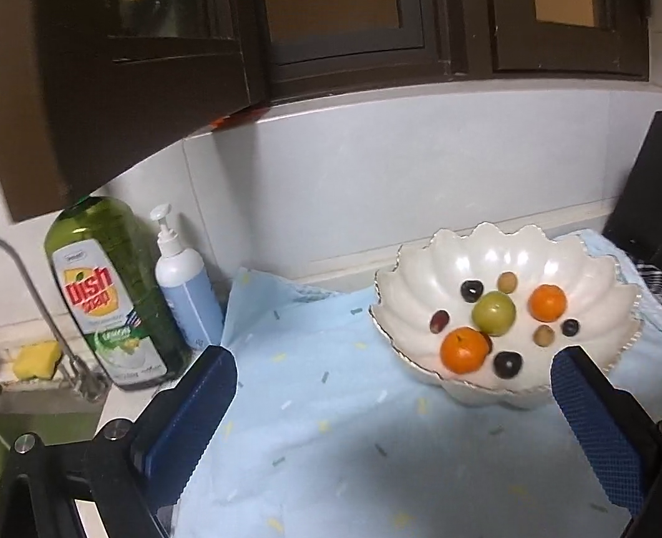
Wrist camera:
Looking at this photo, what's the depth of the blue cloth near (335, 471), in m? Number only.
0.288

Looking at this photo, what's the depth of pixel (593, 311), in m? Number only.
0.343

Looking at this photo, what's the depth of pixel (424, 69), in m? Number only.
0.491

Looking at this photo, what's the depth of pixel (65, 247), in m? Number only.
0.314

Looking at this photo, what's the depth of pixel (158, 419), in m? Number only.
0.081

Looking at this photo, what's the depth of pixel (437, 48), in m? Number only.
0.488

